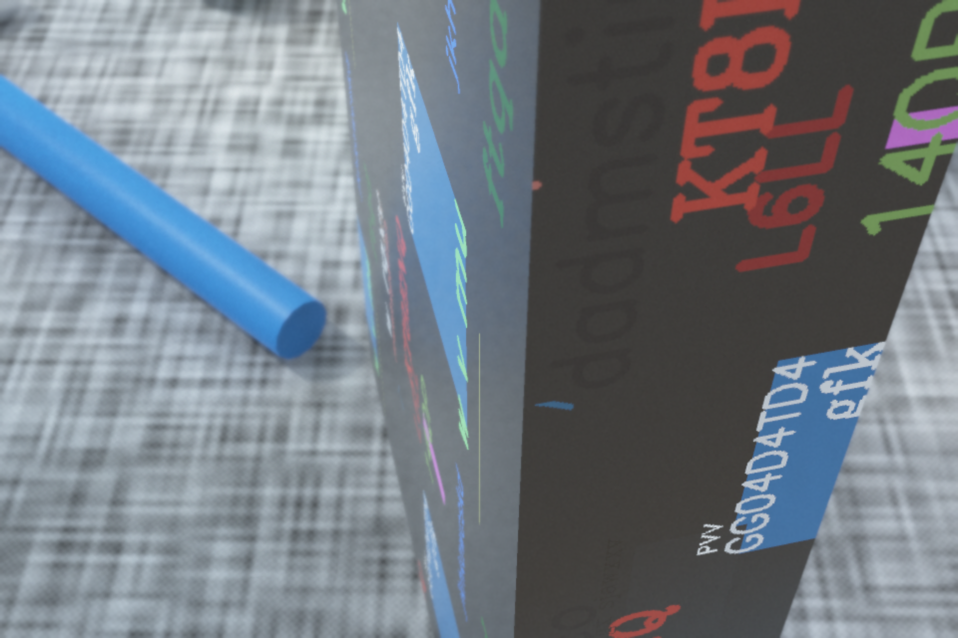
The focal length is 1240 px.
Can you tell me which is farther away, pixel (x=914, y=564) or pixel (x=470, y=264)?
My answer is pixel (x=914, y=564).

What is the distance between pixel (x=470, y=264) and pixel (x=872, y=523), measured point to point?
My estimate is 0.272 meters.

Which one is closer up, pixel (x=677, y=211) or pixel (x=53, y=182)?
Pixel (x=677, y=211), by the look of it.

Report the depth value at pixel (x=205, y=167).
It's about 0.539 meters away.

